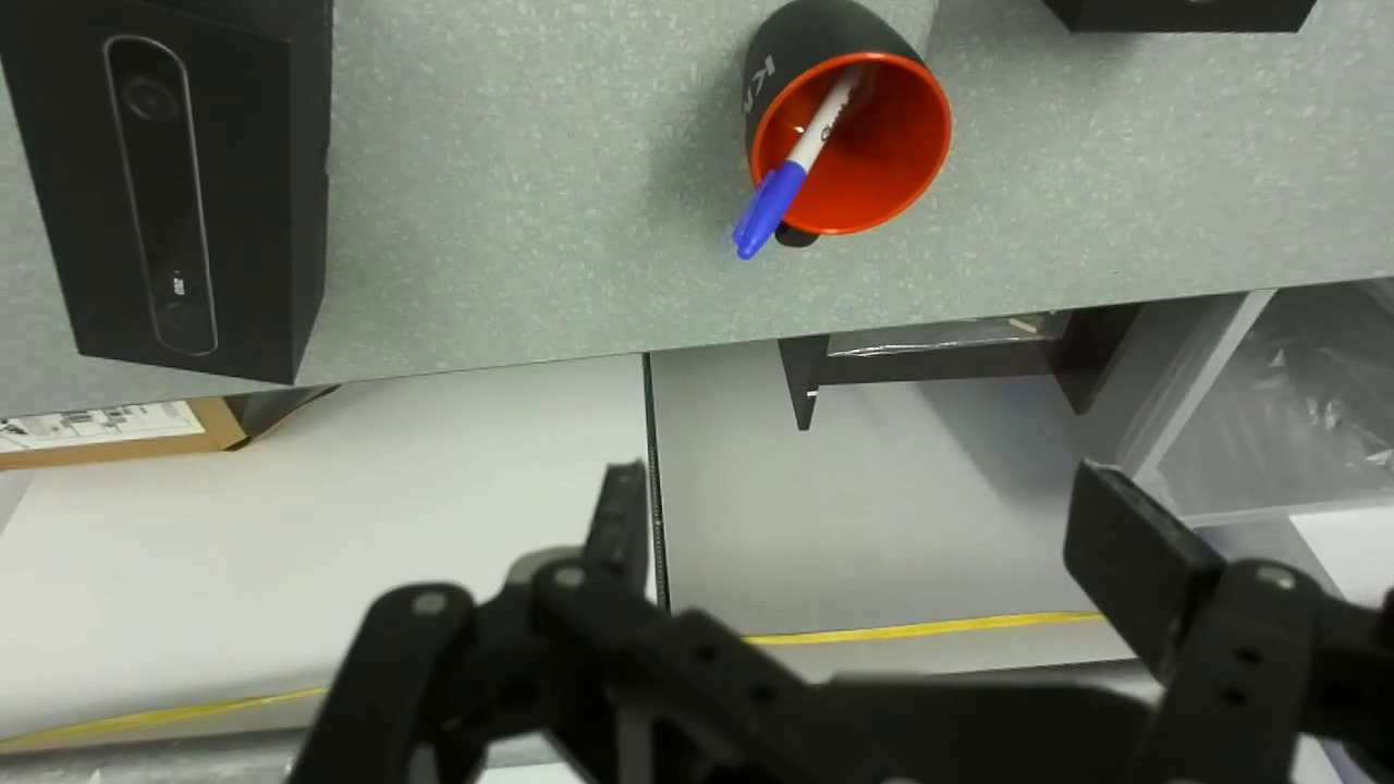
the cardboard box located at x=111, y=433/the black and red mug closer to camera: The black and red mug
